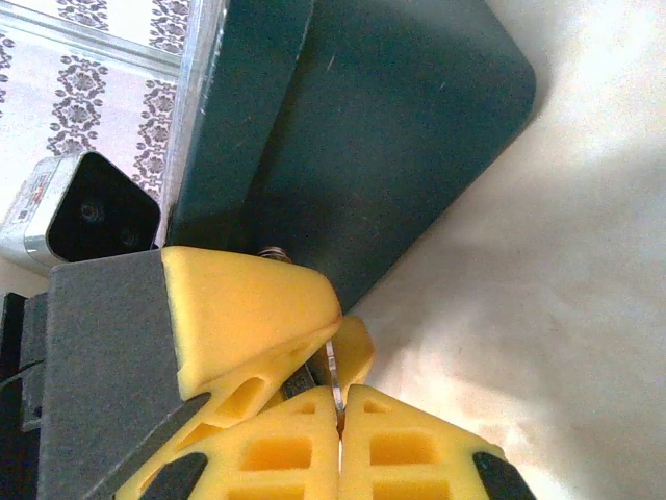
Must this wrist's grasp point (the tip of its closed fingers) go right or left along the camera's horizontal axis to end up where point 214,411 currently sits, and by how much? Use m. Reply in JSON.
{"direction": "left", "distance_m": 0.026}

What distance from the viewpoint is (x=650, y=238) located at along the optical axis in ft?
0.251

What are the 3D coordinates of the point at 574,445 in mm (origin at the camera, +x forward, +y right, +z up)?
(84, 50, -40)

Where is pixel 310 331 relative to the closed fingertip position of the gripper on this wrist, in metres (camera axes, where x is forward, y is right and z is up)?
(0.002, -0.006, 0.017)

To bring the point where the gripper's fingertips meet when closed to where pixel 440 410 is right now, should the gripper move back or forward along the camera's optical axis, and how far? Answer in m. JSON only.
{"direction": "forward", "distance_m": 0.027}

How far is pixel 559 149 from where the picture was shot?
9.6 centimetres

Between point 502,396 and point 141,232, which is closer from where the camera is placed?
point 502,396

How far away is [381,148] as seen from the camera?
0.335 feet

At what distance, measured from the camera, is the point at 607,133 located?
86mm

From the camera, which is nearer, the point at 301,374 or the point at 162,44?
the point at 301,374

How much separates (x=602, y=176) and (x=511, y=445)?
0.065 meters

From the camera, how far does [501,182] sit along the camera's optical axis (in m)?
0.110

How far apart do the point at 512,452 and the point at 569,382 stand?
24 mm

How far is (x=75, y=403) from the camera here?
80 millimetres

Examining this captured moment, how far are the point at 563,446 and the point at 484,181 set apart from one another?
0.225ft

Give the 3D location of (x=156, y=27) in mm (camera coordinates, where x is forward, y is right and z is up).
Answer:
(668, -291, 373)

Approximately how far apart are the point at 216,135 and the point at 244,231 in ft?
0.108

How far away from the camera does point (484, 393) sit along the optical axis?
0.106 meters

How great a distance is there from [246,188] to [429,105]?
0.048m

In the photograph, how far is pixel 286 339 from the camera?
9.1 centimetres

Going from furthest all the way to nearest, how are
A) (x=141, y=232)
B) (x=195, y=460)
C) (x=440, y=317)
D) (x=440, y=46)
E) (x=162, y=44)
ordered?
(x=162, y=44) → (x=141, y=232) → (x=440, y=317) → (x=440, y=46) → (x=195, y=460)

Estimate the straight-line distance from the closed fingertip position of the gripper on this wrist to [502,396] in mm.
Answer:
42

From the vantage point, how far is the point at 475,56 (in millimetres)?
90

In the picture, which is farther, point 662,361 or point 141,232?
point 141,232

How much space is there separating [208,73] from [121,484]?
0.265 feet

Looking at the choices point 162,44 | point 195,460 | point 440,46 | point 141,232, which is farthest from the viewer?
point 162,44

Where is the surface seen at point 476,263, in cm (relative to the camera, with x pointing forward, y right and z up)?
(11.5, 4.0, -0.2)
